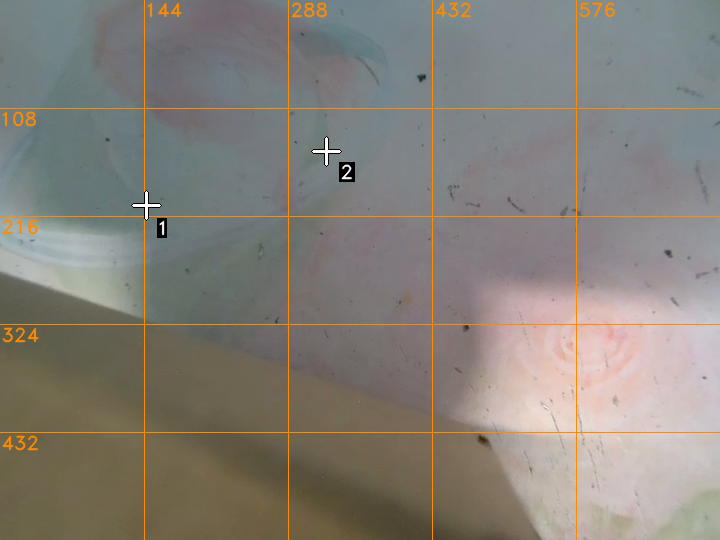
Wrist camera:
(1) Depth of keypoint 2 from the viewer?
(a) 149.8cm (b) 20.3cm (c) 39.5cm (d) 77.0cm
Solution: (b) 20.3cm
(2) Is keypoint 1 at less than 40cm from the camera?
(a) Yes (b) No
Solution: (a) Yes
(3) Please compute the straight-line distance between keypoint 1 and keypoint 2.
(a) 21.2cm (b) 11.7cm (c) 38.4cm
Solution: (b) 11.7cm
